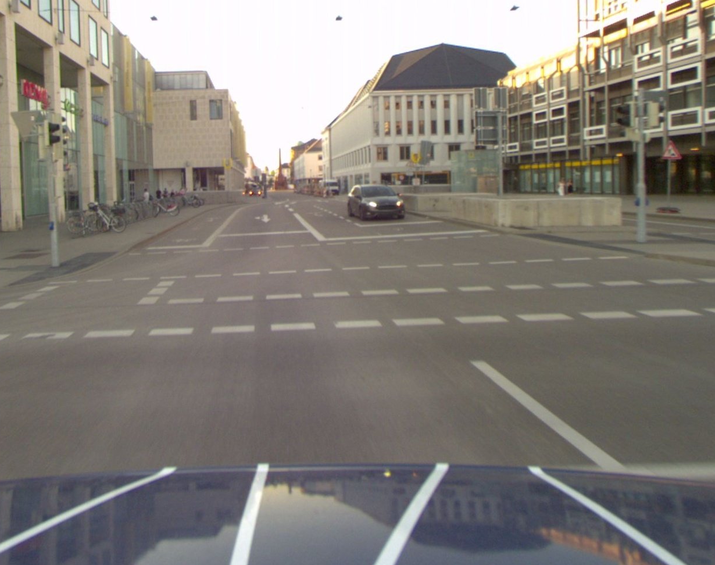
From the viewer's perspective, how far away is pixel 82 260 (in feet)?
42.9

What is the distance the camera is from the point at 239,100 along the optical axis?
6788cm

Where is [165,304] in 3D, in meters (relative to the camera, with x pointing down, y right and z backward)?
(0.36, -3.03, -7.97)

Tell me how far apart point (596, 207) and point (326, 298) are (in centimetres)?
1177

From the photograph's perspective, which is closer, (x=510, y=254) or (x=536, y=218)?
(x=510, y=254)

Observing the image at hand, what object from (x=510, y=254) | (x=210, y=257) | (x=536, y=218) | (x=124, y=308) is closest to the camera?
(x=124, y=308)

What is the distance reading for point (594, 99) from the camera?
43.4 meters

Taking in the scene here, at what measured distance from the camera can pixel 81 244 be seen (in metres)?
16.4

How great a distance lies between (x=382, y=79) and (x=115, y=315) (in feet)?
215

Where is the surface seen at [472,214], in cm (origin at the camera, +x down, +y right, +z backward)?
(-236, 362, -1841)

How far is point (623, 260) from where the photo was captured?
1153 cm

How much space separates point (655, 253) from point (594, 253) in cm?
117

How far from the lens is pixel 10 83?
19.0 m

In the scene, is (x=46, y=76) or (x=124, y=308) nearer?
(x=124, y=308)

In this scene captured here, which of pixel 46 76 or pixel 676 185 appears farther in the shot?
pixel 676 185

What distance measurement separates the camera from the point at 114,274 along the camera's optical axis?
10949 mm

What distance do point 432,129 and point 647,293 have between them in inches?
2489

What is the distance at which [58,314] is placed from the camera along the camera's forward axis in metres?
7.32

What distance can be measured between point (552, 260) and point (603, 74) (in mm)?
35638

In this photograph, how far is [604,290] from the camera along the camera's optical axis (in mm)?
8628

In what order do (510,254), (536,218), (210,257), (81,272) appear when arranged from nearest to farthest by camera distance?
(81,272) → (510,254) → (210,257) → (536,218)

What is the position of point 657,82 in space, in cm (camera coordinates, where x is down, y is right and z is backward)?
(-1299, 1869, -3630)

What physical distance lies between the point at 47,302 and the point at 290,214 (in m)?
19.4
